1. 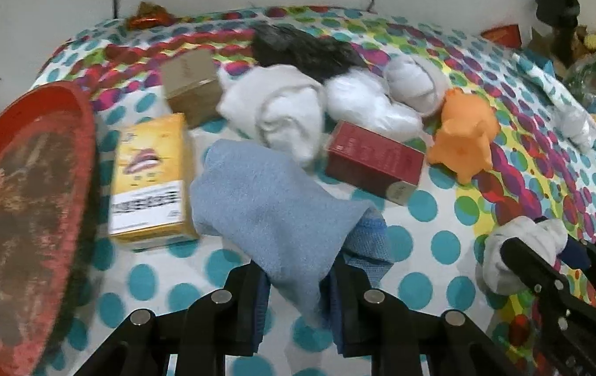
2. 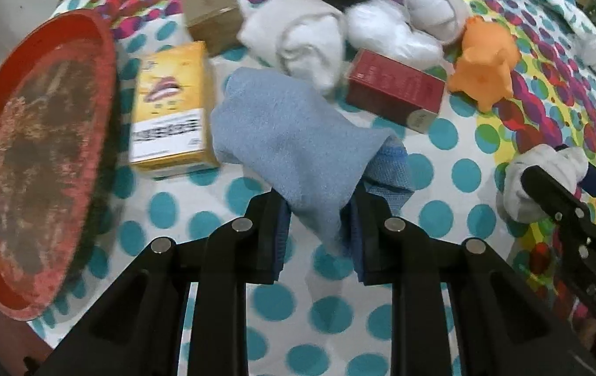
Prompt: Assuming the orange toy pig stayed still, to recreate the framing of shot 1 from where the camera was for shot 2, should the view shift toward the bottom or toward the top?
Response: toward the top

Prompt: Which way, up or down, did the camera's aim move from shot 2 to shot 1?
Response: up

